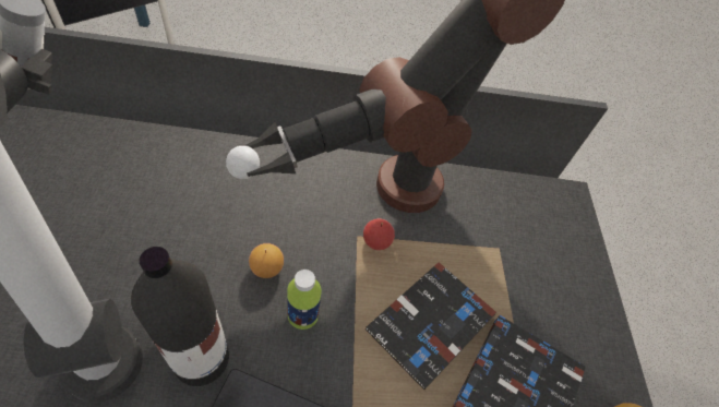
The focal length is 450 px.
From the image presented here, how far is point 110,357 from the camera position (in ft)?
1.870

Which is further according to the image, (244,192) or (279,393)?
(244,192)

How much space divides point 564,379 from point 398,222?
0.393m

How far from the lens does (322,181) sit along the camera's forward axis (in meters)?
0.960

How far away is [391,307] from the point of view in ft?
2.593

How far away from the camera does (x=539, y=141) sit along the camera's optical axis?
1.122 m

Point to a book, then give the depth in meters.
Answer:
(514, 402), 0.704 meters

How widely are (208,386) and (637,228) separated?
217.9cm

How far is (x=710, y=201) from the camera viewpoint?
2.384m

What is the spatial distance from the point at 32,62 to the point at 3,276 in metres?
0.266

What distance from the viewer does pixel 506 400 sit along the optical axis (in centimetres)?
70.3

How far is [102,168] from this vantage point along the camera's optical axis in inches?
35.80

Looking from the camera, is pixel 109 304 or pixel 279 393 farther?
pixel 279 393

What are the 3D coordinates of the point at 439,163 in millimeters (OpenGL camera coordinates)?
(145, 74, -842)

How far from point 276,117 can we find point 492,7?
62.6 centimetres

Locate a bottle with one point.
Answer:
[303, 300]

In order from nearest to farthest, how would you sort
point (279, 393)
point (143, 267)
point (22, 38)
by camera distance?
point (143, 267)
point (22, 38)
point (279, 393)

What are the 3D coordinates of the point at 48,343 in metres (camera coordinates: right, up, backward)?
(-0.388, -0.174, -0.540)

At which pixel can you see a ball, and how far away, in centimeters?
(242, 162), 68.8 centimeters

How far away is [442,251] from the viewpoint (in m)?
0.888
